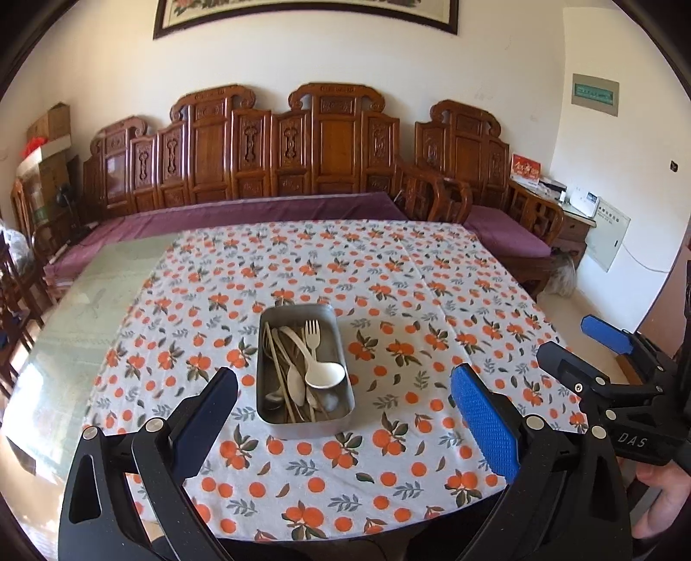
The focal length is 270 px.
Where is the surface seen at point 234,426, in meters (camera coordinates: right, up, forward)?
(-0.153, -0.185, 0.313)

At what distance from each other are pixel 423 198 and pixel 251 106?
40.71 inches

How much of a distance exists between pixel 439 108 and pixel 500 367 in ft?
4.869

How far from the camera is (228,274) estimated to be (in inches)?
22.99

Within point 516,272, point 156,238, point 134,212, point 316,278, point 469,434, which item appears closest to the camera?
point 469,434

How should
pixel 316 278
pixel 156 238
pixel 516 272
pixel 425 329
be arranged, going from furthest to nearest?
pixel 516 272 > pixel 156 238 > pixel 316 278 > pixel 425 329

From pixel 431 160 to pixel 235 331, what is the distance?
1.436 metres

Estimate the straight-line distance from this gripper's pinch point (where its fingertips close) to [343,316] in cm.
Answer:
36.9

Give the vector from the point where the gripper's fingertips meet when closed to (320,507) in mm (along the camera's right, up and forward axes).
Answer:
(-29, -219, 109)

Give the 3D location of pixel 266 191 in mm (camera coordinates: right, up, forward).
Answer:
(-430, 556, 1330)

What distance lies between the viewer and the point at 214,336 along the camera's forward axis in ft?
1.428

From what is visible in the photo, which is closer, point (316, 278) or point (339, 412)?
point (339, 412)

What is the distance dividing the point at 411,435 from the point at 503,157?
1802 mm

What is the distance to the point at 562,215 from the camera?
1005 millimetres

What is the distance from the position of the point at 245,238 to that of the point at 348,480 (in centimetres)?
66.8

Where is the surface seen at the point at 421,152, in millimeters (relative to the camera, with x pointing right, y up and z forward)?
(443, 815, 1339)

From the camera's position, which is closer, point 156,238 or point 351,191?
point 156,238

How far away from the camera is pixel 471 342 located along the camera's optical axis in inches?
18.15

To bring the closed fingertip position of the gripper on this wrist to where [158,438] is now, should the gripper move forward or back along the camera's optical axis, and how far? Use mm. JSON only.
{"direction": "back", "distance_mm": 72}

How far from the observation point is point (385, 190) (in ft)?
4.668

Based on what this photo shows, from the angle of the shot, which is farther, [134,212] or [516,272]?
[134,212]

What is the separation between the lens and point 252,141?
119.6 centimetres

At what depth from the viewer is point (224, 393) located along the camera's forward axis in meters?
0.100

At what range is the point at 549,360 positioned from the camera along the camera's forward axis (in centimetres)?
12.1

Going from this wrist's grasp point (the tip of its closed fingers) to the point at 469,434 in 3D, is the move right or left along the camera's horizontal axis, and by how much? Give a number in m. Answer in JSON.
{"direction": "right", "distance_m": 0.182}

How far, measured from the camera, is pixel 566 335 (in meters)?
1.186

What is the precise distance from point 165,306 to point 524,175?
2082 millimetres
